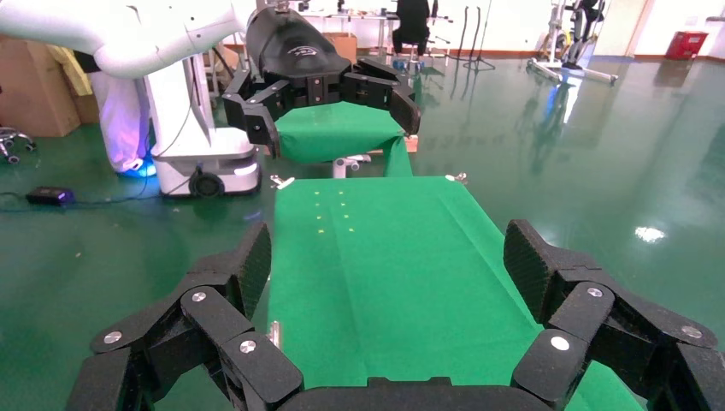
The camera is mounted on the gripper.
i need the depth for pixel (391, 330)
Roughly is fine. Roughly 697 millimetres from the viewpoint.
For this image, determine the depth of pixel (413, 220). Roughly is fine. I'd say 996 millimetres.
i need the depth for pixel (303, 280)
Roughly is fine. It's roughly 814 millimetres from the lens.
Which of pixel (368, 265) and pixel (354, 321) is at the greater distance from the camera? Pixel (368, 265) lies farther out.
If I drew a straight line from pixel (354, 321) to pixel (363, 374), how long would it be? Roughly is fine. About 114 millimetres, straight-line.
